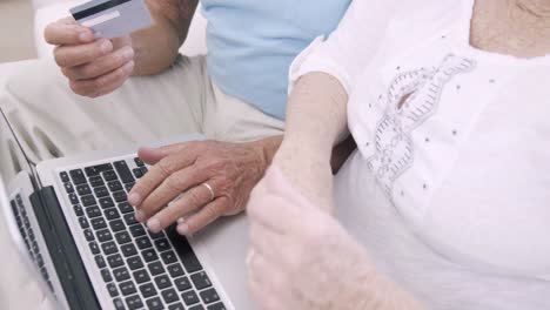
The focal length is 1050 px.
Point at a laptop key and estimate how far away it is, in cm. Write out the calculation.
Location: (185, 253)
Edges: (170, 227), (196, 270)
Span in the image = √((196 - 170)² + (270 - 227)²) = 50 px
Physical span ≈ 6.0 cm
Depth = focal length · physical span / span in the image = 1050 · 6.0 / 50 = 126.0 cm
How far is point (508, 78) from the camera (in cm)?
111.6
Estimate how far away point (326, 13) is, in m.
1.408
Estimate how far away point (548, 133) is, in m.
1.087
